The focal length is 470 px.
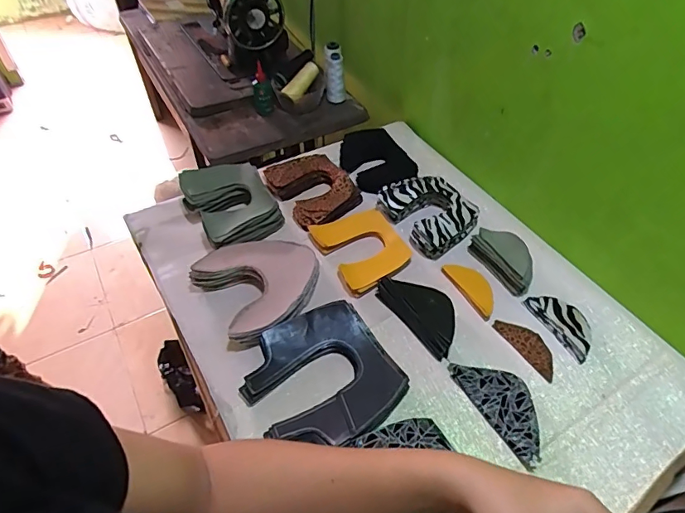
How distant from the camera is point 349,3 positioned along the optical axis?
1.132m

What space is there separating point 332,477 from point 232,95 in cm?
99.8

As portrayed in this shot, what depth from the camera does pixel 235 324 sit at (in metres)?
0.649

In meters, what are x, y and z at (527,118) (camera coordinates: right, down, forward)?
(0.311, -0.232, 0.765)

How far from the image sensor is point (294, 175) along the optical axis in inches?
35.44

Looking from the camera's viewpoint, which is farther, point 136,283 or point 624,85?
point 136,283

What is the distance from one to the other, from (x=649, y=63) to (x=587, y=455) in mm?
488

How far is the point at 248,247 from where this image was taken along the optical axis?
764 mm

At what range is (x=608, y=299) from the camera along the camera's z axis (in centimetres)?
73.0

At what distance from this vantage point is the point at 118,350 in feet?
5.240

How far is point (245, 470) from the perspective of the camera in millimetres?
348

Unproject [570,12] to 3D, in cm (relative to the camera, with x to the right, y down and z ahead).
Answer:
(31.4, -33.7, 61.7)

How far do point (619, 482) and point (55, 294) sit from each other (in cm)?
185.3

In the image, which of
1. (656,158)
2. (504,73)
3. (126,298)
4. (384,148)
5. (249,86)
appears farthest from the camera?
(126,298)

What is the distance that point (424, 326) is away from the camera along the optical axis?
69.0 cm

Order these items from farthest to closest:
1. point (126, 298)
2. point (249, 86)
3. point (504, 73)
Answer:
point (126, 298)
point (249, 86)
point (504, 73)

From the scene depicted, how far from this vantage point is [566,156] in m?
0.711

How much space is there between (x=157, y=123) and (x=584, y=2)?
7.756 ft

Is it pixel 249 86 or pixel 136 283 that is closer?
pixel 249 86

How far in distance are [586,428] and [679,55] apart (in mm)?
468

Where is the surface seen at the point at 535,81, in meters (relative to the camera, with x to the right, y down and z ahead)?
(0.308, -0.280, 0.723)

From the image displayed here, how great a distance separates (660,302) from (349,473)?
1.879ft

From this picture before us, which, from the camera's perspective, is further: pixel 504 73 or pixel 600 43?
pixel 504 73
